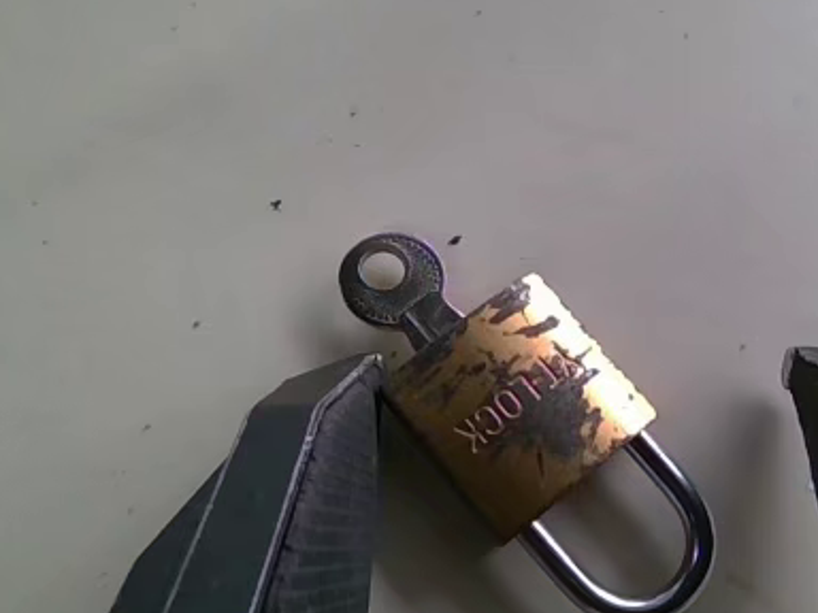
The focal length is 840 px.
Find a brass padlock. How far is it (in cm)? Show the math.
Pixel: (508, 392)
Edges: (383, 234), (683, 608)
Apparent size = sqrt((683 - 383)**2 + (608 - 234)**2) = 479 px
True size ~ 5.6 cm
Distance from the camera = focal length * true size / apparent size = 840 * 5.6 / 479 = 9.8 cm
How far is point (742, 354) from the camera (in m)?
0.114
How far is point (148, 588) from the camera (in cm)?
6.2
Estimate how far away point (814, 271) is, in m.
0.119
